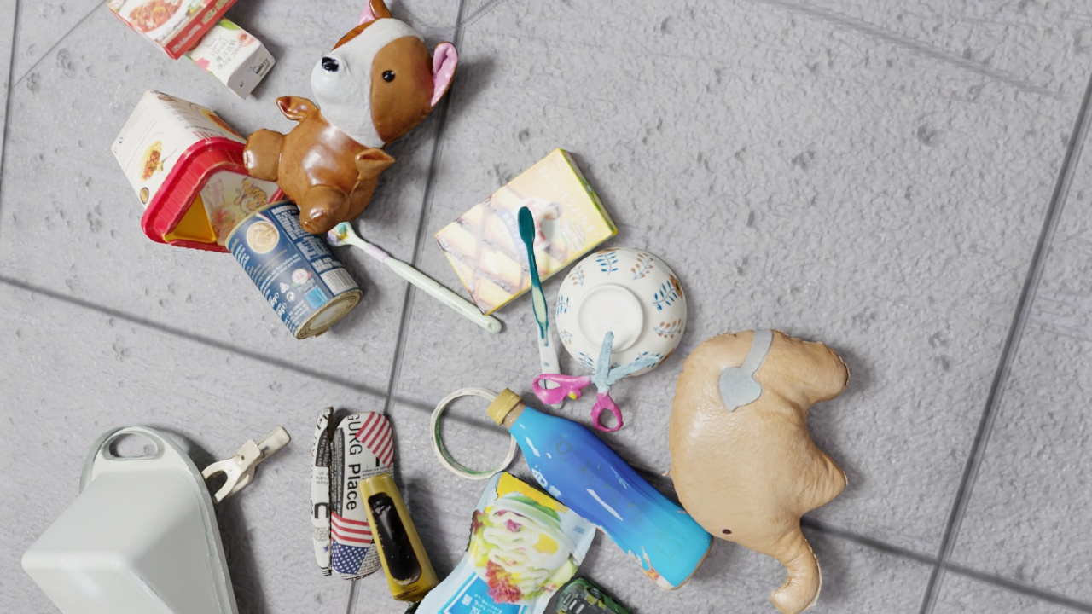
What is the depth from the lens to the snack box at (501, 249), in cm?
68.5
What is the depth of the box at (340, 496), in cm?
74.9
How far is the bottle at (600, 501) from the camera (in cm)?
67.3
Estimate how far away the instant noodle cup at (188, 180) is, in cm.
73.2
